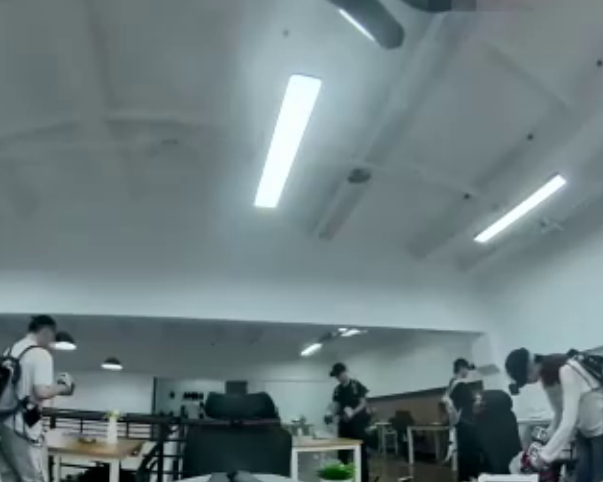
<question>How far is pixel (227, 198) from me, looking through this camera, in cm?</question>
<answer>Roughly 371.2 cm.</answer>
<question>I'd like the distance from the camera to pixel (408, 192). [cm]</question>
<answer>It's about 381.2 cm away.</answer>
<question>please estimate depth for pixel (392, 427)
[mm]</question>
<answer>About 5118 mm.</answer>
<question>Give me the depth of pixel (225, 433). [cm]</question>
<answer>I'd say 107.8 cm.</answer>
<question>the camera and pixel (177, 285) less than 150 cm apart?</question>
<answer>nope</answer>
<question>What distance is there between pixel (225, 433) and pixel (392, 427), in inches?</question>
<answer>I'd say 212.2 in.</answer>
